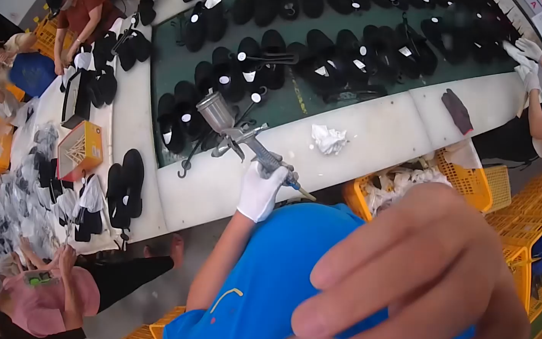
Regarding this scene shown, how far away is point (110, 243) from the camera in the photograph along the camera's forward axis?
2.542 feet

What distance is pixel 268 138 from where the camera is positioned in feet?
2.472

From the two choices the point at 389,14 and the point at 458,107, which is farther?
the point at 389,14

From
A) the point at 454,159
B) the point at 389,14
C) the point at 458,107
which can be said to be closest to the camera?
the point at 458,107

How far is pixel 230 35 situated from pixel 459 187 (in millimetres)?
1306

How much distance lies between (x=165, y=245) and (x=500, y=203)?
2.104 metres

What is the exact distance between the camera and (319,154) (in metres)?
0.723

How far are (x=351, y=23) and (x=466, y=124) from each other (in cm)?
61.3

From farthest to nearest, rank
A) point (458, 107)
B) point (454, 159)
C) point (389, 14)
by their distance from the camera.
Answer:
1. point (454, 159)
2. point (389, 14)
3. point (458, 107)

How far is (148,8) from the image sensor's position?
88.1 centimetres

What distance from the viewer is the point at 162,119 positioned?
81.4 centimetres

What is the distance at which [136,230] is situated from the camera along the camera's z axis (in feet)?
2.518

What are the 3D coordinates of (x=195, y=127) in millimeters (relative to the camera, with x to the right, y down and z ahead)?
(-274, -151, 805)

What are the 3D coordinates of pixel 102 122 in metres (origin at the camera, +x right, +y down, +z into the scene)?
(-0.765, -0.210, 0.840)

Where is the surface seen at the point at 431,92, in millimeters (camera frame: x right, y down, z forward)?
(584, -289, 684)

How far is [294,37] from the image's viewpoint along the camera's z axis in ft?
2.657

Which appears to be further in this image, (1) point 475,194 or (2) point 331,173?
(1) point 475,194

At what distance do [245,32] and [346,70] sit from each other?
441 millimetres

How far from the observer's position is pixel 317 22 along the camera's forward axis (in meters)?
0.815

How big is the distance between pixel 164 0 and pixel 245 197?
1134 mm

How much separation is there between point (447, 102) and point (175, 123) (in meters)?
1.018

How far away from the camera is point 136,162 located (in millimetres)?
792
